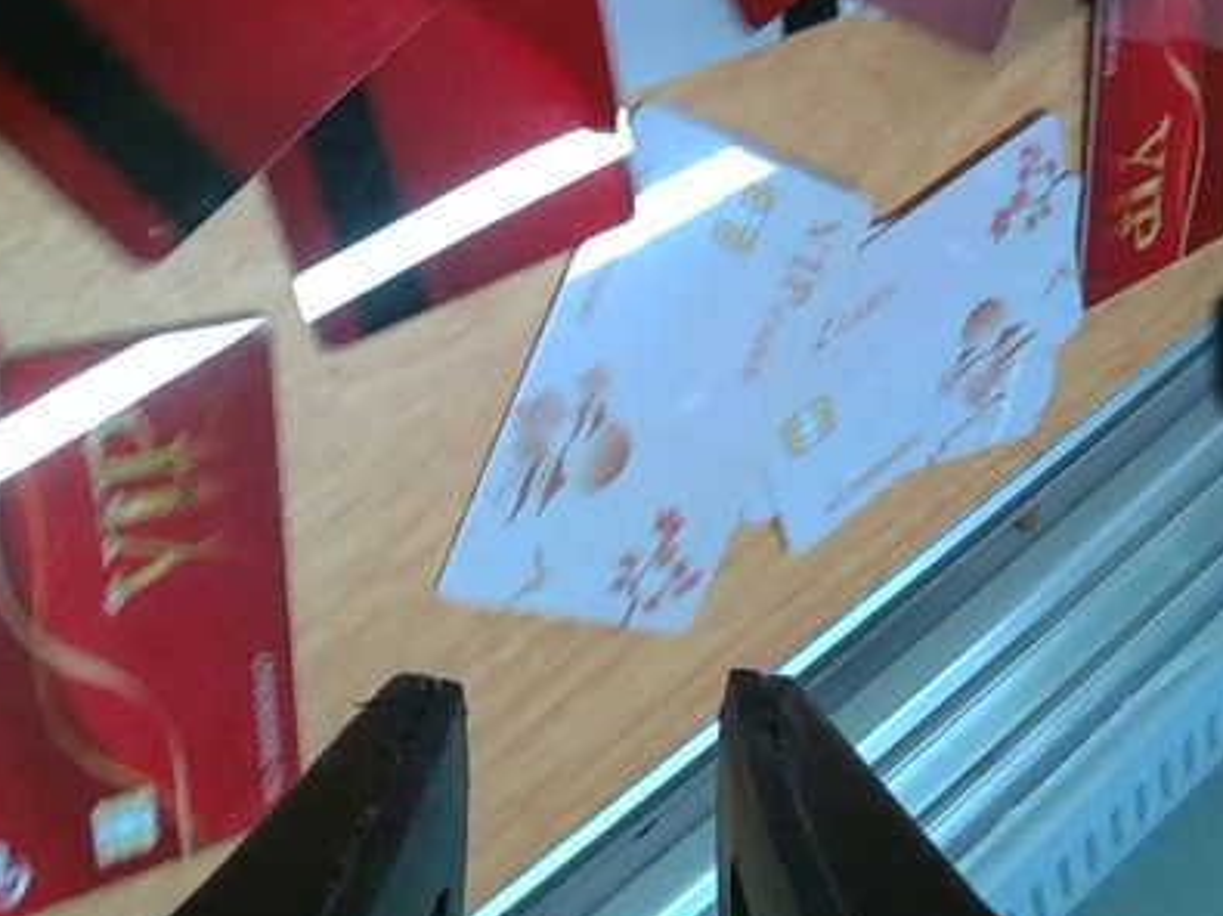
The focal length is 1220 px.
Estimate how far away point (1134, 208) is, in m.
0.26
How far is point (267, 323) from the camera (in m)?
0.16
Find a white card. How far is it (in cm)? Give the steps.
Position in the image: (626, 456)
Endpoints: (558, 613), (757, 156)
Apparent size = sqrt((757 - 558)^2 + (613 - 156)^2) = 498 px
True size ≈ 8.5 cm
Depth = focal length * true size / apparent size = 1220 * 8.5 / 498 = 20.8 cm
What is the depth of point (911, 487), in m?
0.25
